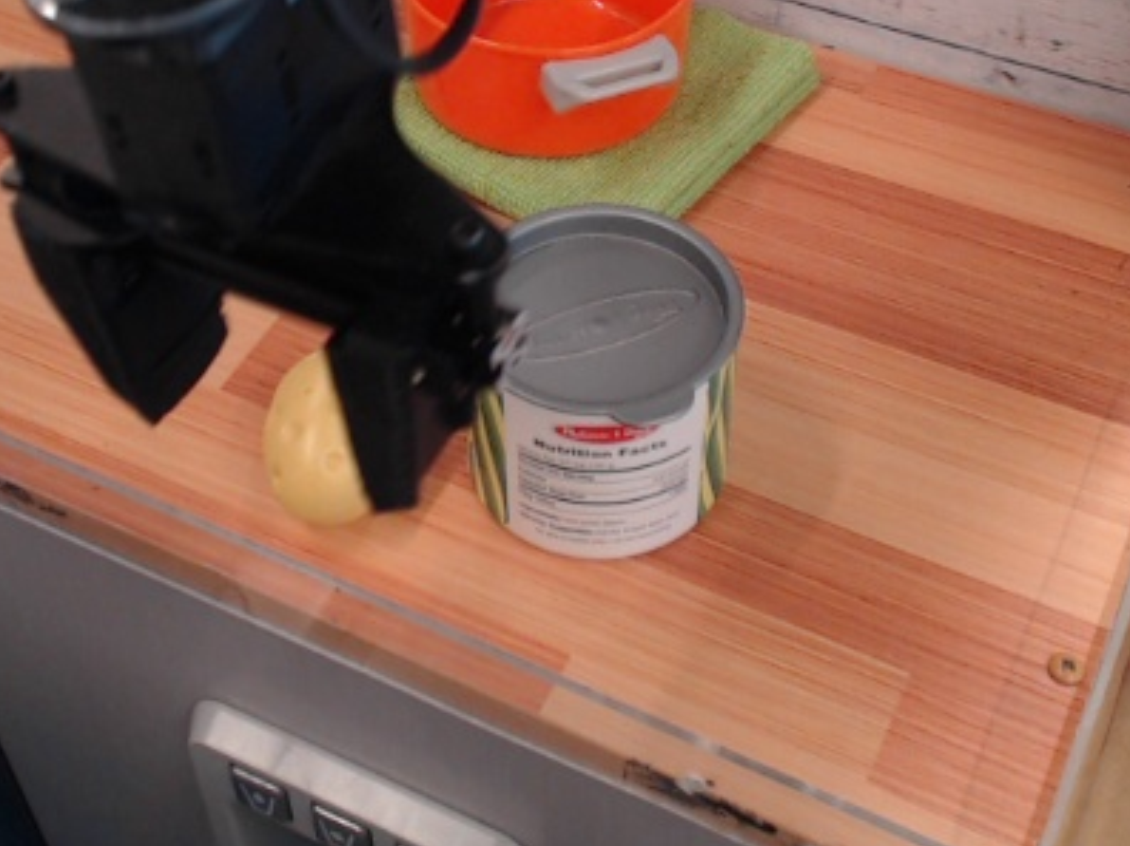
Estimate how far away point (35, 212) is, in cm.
29.3
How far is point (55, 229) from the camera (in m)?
0.29
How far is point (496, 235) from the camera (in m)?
0.26
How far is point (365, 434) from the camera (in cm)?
28.4
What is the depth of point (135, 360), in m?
0.31
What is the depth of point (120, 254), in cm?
30.1
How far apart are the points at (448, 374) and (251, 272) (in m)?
0.04
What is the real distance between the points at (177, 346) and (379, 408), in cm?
6.5
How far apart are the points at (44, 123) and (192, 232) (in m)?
0.04
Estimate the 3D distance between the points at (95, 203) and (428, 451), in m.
0.07
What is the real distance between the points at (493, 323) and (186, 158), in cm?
5.3
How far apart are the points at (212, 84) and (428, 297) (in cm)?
4.7
